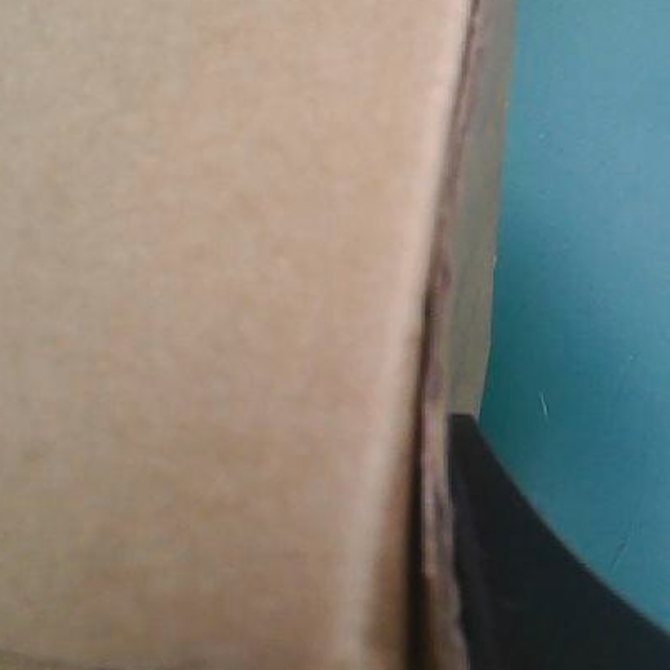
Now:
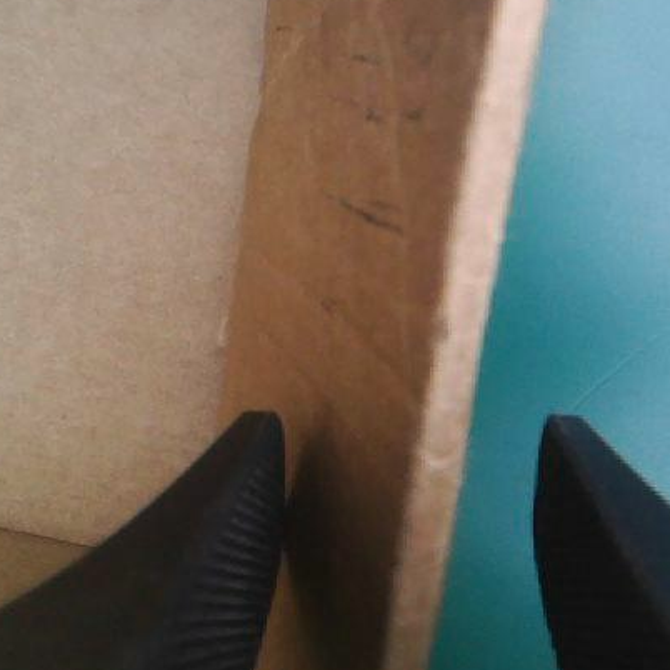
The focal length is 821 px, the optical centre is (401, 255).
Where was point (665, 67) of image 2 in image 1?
[541, 121]
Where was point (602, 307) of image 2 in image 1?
[529, 262]
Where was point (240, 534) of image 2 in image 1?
on the gripper
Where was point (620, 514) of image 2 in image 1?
on the gripper
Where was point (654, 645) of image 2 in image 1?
on the gripper
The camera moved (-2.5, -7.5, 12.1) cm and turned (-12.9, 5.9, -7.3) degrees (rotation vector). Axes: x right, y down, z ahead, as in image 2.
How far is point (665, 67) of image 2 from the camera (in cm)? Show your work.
Match in image 1: (541, 121)
Lens distortion: small
Corrected for the turn = (541, 121) rotated by (12.9, -5.9, 7.3) degrees = (490, -61)
Shift in x = 490 − 665 = -175 px
Pixels from centre = 490 − 401 = 89 px
Depth = (focal length × move right − pixels from centre × move ahead) ÷ shift = (821 × (-2.5) − 89 × 12.1) ÷ (-175) = (-2052.5 − 1076.9) ÷ (-175) = -3129.4 ÷ (-175) = 17.9 cm
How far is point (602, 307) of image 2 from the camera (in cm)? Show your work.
Match in image 1: (529, 262)
Lens distortion: small
Corrected for the turn = (529, 262) rotated by (12.9, -5.9, 7.3) degrees = (455, 87)
Shift in y = 87 − 307 = -220 px
Pixels from centre = 87 − 255 = -168 px
Depth = (focal length × move down − pixels from centre × move ahead) ÷ shift = (821 × (-7.5) − (-168) × 12.1) ÷ (-220) = (-6157.5 − (-2032.8)) ÷ (-220) = -4124.7 ÷ (-220) = 18.7 cm
